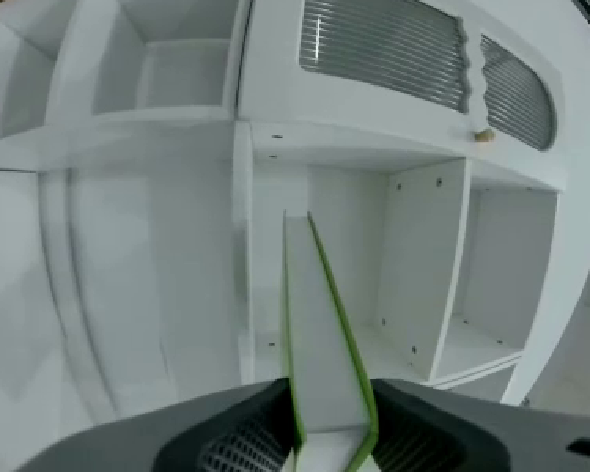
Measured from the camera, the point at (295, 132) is 0.29 metres away.
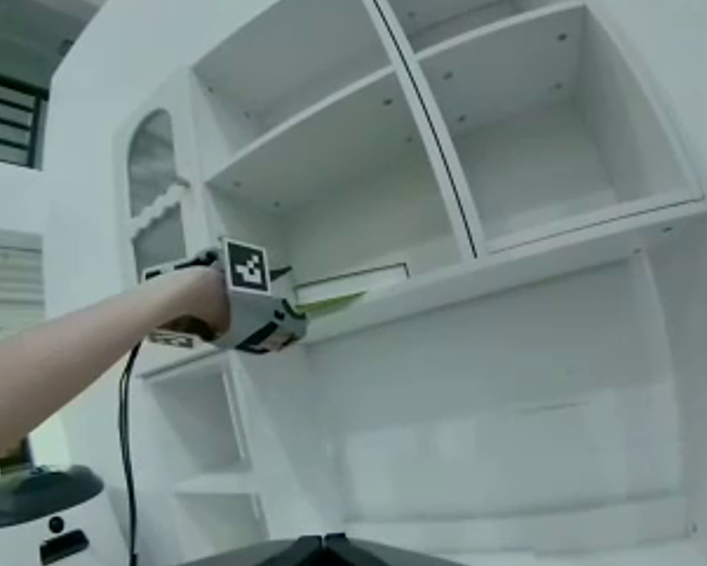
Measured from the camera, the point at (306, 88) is 0.86 metres away.
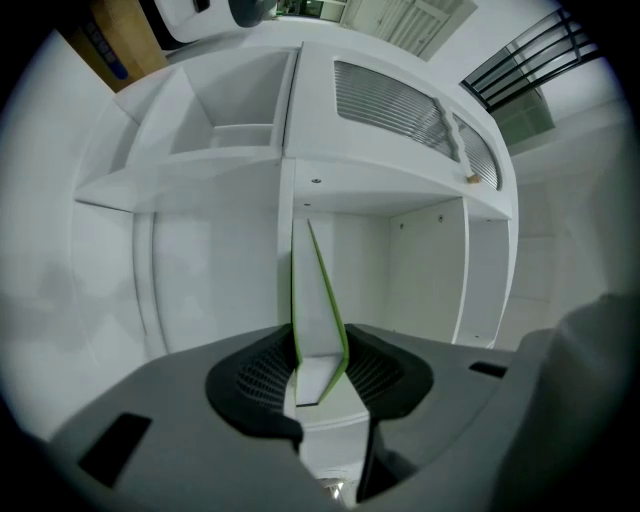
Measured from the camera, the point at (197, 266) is 0.35 metres away.
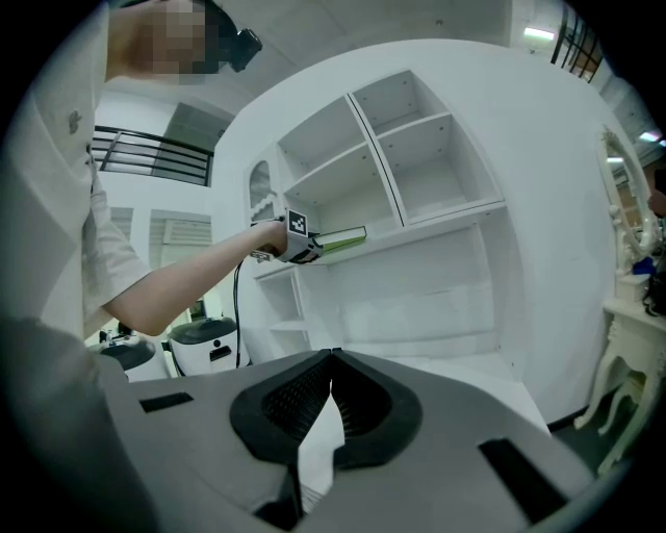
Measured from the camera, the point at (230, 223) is 1.43 metres away.
